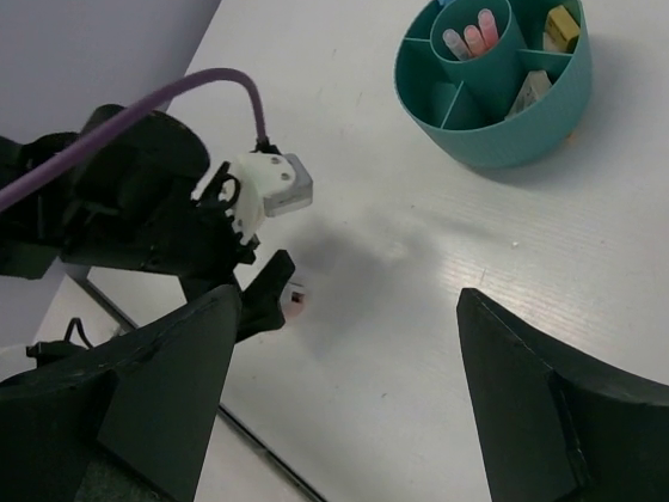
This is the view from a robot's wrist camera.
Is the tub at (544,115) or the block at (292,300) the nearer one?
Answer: The tub is the nearer one.
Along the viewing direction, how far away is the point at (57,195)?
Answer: 29 centimetres from the camera.
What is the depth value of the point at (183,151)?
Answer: Roughly 30 centimetres from the viewpoint.
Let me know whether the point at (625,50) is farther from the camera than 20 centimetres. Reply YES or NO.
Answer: YES
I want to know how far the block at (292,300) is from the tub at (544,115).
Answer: About 30 centimetres.
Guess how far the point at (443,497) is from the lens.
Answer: I'd estimate 37 centimetres.
